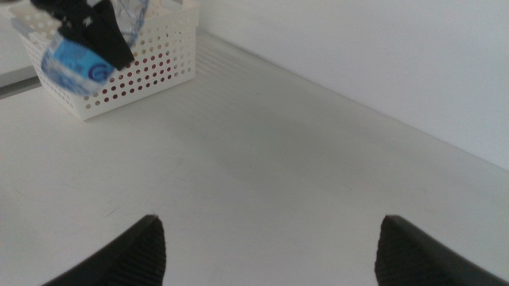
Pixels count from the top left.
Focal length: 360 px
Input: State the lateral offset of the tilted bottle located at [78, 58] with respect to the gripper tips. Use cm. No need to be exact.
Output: Left 18 centimetres.
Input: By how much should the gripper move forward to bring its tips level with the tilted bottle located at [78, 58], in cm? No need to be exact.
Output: 26 centimetres.
